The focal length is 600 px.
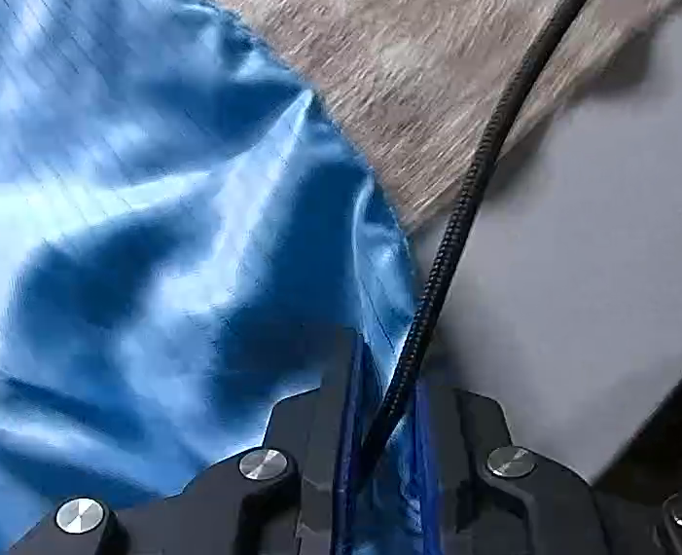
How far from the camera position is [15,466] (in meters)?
0.117

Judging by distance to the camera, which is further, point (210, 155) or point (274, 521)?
point (210, 155)

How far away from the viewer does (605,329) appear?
131 millimetres

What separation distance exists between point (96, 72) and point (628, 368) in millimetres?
146

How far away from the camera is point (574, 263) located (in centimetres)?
13.3

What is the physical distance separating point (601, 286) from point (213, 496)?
100mm

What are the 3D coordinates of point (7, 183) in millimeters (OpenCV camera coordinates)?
(-83, -20, 131)

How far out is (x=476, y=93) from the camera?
0.142 meters

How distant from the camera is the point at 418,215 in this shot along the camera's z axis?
5.35 inches

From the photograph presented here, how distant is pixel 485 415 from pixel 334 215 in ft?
0.166

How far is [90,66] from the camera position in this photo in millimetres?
131

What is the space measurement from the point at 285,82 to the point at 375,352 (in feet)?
0.202

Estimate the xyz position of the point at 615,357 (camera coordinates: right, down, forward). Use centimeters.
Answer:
(6.4, 2.1, 13.0)

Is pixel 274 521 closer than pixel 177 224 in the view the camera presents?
Yes

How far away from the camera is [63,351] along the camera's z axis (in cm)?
12.2

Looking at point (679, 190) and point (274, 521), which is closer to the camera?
point (274, 521)

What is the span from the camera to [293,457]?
86 millimetres

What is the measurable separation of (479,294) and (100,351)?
0.085m

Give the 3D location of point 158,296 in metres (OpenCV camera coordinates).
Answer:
(-0.039, 0.005, 0.125)

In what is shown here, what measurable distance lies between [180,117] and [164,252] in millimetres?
31

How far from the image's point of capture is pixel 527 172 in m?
0.138
